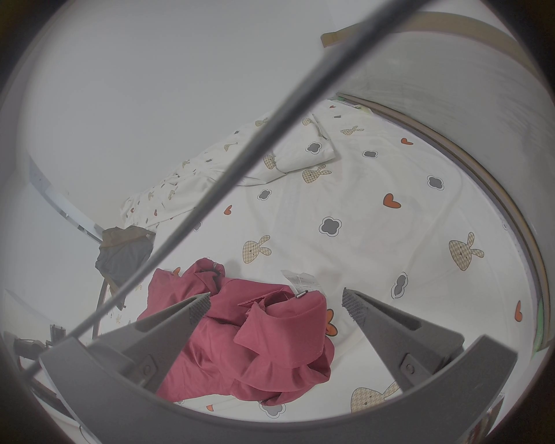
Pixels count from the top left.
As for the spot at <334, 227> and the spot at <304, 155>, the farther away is the spot at <304, 155>.
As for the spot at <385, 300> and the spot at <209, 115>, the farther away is the spot at <209, 115>.
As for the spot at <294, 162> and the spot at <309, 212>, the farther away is the spot at <294, 162>.
